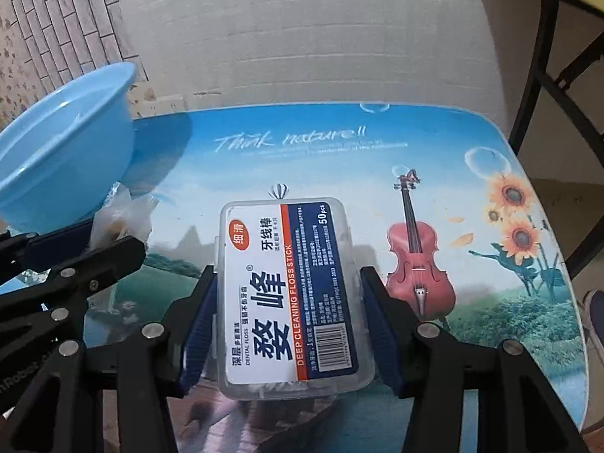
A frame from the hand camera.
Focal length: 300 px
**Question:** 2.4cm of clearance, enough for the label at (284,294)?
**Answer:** no

